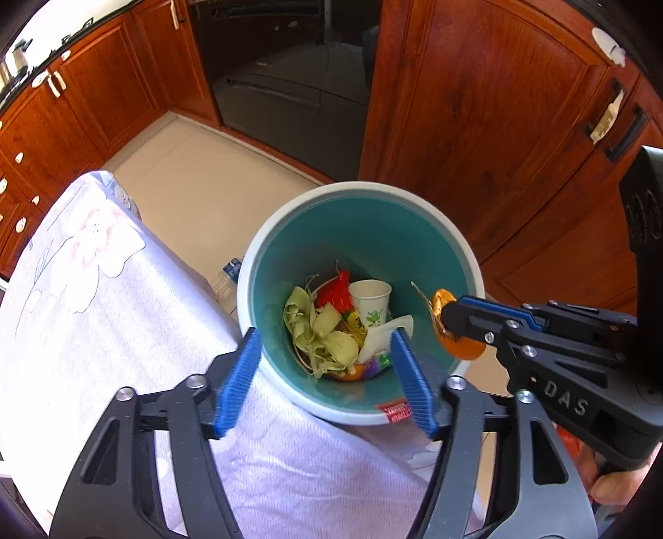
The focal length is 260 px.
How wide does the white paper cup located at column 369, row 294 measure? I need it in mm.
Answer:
Something like 53 mm.
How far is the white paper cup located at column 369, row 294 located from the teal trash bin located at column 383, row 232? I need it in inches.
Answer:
Estimated: 4.4 in.
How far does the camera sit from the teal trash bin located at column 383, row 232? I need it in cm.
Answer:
I'd say 31.5 cm.
